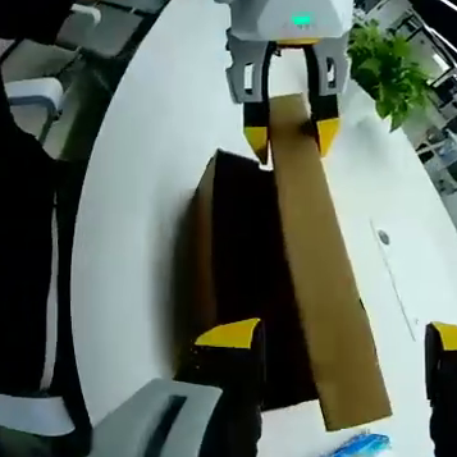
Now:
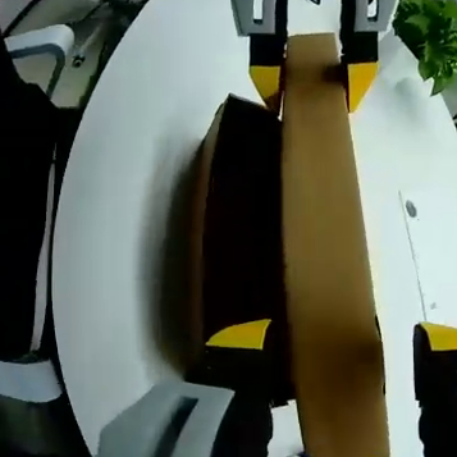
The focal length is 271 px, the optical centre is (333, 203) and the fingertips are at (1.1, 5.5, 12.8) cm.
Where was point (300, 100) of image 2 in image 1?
[284, 150]
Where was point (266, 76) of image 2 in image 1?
[257, 134]
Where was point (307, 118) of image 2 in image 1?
[292, 164]
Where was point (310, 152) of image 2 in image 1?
[298, 192]
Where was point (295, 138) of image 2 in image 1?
[284, 181]
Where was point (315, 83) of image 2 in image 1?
[294, 137]
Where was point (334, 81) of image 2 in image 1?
[308, 135]
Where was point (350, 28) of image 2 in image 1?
[315, 93]
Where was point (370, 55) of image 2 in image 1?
[333, 112]
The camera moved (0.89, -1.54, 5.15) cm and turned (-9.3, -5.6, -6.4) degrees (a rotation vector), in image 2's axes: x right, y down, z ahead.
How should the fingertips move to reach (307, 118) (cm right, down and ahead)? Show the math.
Match in image 1: (292, 164)
Lens distortion: small
Corrected for the turn = (292, 164) rotated by (9.3, 5.6, 6.4) degrees = (325, 115)
Parallax in x = 325 - 307 = 18 px
Pixels from centre = 325 - 333 = -8 px
Depth = (focal length * move right - pixels from centre * move ahead) / parallax = (271 * 0.89 - (-8) * 5.15) / 18 = (241.19 - (-41.2)) / 18 = 282.39 / 18 = 15.7 cm
Right of the camera: about -1.6 cm
Down from the camera: about -5.1 cm
From the fingertips = (right, down, depth) - fingertips = (-1.6, -5.1, 15.7) - (1.1, 5.5, 12.8) = (-2.7, -10.6, 2.9) cm
Between the fingers? no
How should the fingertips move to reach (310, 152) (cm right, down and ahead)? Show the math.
Match in image 1: (298, 192)
Lens distortion: small
Corrected for the turn = (298, 192) rotated by (9.3, 5.6, 6.4) degrees = (328, 145)
Parallax in x = 328 - 310 = 18 px
Pixels from centre = 328 - 333 = -5 px
Depth = (focal length * move right - pixels from centre * move ahead) / parallax = (271 * 0.89 - (-5) * 5.15) / 18 = (241.19 - (-25.75)) / 18 = 266.94 / 18 = 14.8 cm
Right of the camera = (x - centre x) * depth / focal length = (310 - 333) * 14.8 / 271 = -1.3 cm
Down from the camera = (y - centre y) * depth / focal length = (152 - 203) * 14.8 / 271 = -2.8 cm
From the fingertips = (right, down, depth) - fingertips = (-1.3, -2.8, 14.8) - (1.1, 5.5, 12.8) = (-2.4, -8.3, 2.0) cm
Between the fingers? no
